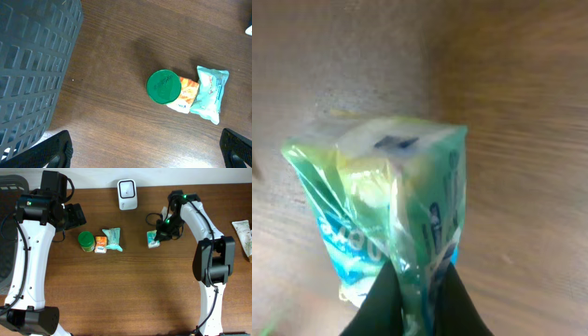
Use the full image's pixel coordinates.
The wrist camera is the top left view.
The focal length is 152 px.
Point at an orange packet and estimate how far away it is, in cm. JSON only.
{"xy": [186, 94], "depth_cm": 33.6}
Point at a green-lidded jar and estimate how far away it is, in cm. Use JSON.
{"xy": [164, 86], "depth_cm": 28.5}
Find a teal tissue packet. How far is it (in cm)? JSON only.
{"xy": [209, 94], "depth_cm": 34.0}
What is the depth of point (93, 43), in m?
0.360
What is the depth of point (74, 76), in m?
0.359
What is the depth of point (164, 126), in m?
0.369
